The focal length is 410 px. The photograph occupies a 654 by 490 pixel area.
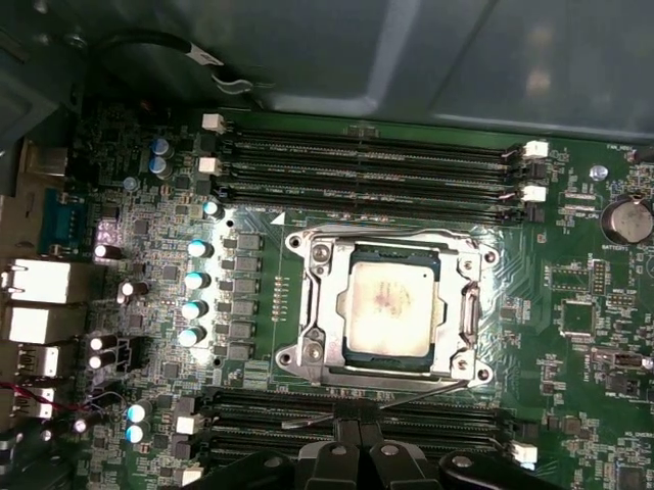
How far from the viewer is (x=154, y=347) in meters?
0.19

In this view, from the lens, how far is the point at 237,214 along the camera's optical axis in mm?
196

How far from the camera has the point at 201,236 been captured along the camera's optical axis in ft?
0.64

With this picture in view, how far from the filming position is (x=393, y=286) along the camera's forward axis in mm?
186

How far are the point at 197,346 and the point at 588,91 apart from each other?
201 millimetres

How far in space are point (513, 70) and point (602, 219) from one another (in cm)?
9.7

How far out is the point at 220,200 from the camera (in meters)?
0.19

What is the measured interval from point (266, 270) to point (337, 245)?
0.04m

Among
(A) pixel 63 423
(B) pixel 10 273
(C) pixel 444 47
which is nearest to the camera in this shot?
(C) pixel 444 47

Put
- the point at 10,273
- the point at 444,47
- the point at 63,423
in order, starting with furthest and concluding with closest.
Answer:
the point at 63,423 → the point at 10,273 → the point at 444,47

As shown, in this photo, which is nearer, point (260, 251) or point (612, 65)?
point (612, 65)

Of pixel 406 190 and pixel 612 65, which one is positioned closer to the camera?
pixel 612 65

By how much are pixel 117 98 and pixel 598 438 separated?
0.28 metres

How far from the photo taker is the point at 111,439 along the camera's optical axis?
18.8 cm

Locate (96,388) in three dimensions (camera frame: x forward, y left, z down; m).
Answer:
(0.188, 0.108, 0.065)

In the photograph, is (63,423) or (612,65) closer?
(612,65)

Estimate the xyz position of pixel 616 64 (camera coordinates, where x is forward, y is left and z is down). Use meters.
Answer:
(0.139, -0.101, -0.065)

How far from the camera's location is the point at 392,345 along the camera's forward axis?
18.5cm

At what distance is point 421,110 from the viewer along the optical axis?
0.615 feet

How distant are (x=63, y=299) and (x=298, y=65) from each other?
0.14 m

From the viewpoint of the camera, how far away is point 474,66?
0.15 meters

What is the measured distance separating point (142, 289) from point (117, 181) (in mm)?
55

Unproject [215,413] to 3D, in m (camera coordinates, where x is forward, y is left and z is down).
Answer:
(0.184, 0.051, 0.075)
